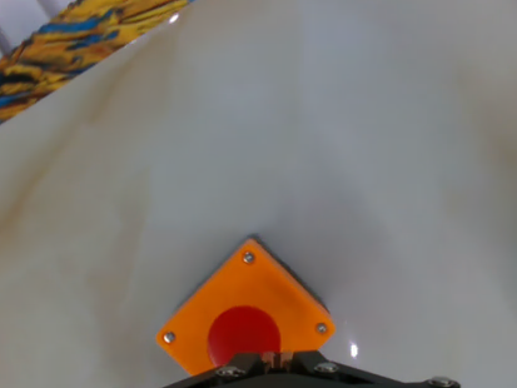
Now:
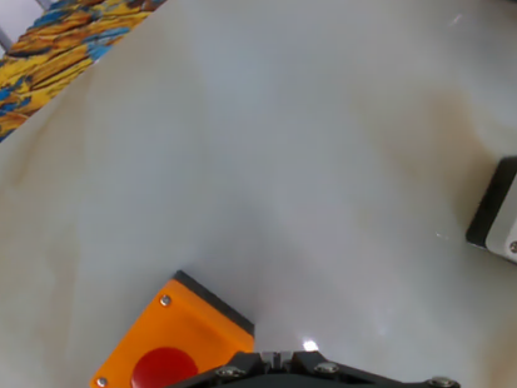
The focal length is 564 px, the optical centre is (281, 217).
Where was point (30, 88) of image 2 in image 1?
[119, 21]
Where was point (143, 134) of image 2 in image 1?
[231, 85]
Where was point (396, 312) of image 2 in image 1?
[474, 308]
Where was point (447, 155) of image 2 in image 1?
out of view
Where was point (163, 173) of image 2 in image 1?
[247, 129]
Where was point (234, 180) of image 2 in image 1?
[321, 146]
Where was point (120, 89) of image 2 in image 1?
[214, 35]
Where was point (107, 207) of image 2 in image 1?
[183, 158]
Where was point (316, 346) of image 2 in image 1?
[385, 334]
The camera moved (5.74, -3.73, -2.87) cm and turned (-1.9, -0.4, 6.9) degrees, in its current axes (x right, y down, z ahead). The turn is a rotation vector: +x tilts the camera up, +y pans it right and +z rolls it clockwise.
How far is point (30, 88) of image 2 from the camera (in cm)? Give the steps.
Same point in image 1: (119, 21)
Lens distortion: small
Without the rotation = (119, 21) rotated by (1.9, 0.4, -6.9) degrees = (98, 21)
Disparity in x = 98 − 30 = 68 px
Pixels from centre = 98 − 281 = -183 px
Depth = (focal length × move right − pixels from centre × move ahead) / disparity = (564 × 5.74 − (-183) × (-2.87)) / 68 = (3237.36 − 525.21) / 68 = 2712.15 / 68 = 39.9 cm
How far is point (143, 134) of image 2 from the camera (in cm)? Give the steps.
Same point in image 1: (231, 85)
Lens distortion: small
Without the rotation = (231, 85) rotated by (1.9, 0.4, -6.9) degrees = (218, 72)
Disparity in x = 218 − 143 = 75 px
Pixels from centre = 218 − 281 = -63 px
Depth = (focal length × move right − pixels from centre × move ahead) / disparity = (564 × 5.74 − (-63) × (-2.87)) / 75 = (3237.36 − 180.81) / 75 = 3056.55 / 75 = 40.8 cm
